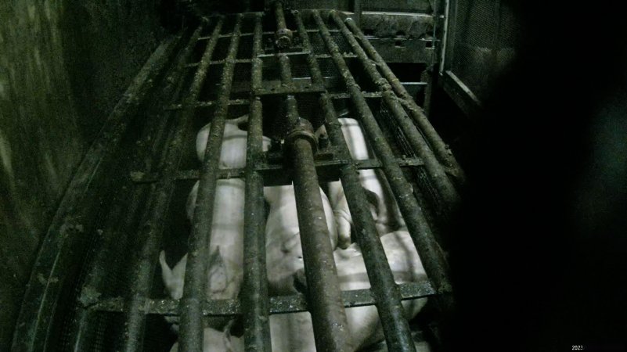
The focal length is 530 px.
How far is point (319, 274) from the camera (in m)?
1.552
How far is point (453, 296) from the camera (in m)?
1.584
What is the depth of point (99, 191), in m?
2.137
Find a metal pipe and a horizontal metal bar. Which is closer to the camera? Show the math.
Metal pipe: at (393, 175), depth ≈ 204.4 cm
Horizontal metal bar: at (273, 303), depth ≈ 156.4 cm
Comparison: 156.4 < 204.4
Closer to the camera: horizontal metal bar
